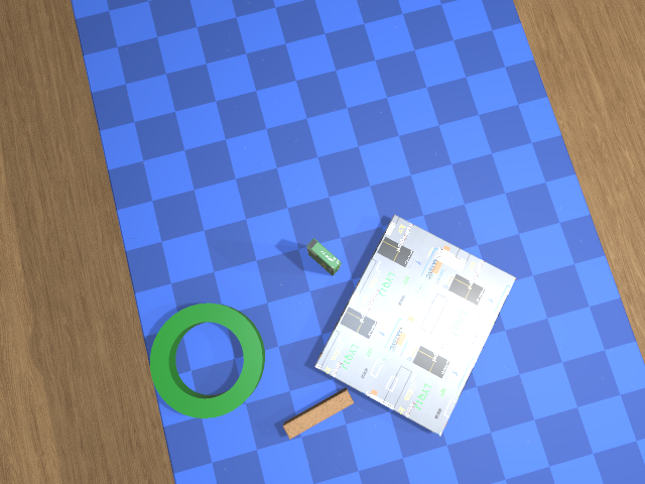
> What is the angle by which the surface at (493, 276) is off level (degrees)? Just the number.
0
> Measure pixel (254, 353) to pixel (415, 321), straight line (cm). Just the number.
17
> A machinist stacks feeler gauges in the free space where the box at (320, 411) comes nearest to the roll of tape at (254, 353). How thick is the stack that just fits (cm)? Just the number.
4
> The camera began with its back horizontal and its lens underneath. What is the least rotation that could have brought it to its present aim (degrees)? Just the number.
9
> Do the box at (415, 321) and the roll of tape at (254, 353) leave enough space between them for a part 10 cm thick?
No.
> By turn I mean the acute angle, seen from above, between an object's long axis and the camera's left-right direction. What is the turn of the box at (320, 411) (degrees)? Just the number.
28
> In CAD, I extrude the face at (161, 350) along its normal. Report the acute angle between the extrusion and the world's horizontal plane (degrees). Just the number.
90
